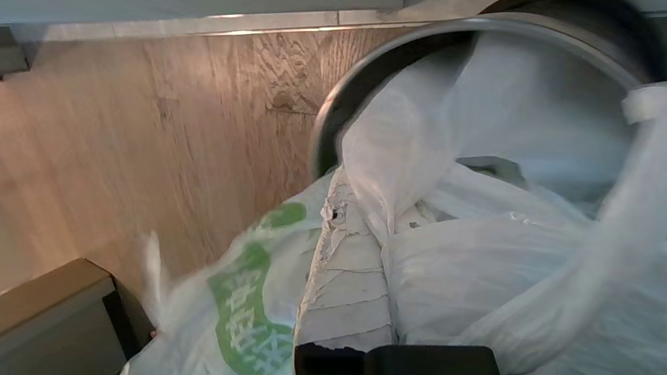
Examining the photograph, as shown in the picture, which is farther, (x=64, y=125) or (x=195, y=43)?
(x=64, y=125)

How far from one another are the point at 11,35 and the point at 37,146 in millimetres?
459

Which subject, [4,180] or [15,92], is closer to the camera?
[15,92]

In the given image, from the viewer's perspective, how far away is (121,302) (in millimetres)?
1633

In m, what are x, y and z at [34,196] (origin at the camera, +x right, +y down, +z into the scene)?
(-1.388, 0.044, 1.745)

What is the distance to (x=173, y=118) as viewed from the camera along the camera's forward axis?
844 mm

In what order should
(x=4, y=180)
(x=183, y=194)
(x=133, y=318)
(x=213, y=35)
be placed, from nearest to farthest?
(x=213, y=35), (x=183, y=194), (x=133, y=318), (x=4, y=180)

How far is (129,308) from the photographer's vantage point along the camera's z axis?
5.259ft

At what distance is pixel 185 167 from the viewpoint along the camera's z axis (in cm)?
89.3

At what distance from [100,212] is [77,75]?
0.507 metres

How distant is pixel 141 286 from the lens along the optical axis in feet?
4.592

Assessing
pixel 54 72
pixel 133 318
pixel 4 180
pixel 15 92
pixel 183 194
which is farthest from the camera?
pixel 4 180

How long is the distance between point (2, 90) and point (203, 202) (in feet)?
3.747

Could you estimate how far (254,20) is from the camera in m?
0.617

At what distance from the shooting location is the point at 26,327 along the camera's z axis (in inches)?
52.63

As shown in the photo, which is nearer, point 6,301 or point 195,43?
point 195,43

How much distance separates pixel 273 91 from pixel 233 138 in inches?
6.13

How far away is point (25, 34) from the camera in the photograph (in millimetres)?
1146

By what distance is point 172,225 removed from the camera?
1043 millimetres

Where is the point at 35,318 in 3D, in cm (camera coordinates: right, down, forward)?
(-108.1, 47.5, 135.9)

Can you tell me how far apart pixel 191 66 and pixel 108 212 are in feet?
2.615

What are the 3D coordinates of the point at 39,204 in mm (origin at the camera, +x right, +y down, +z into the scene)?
(-1367, 79, 1747)

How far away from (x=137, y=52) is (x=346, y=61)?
55.6cm
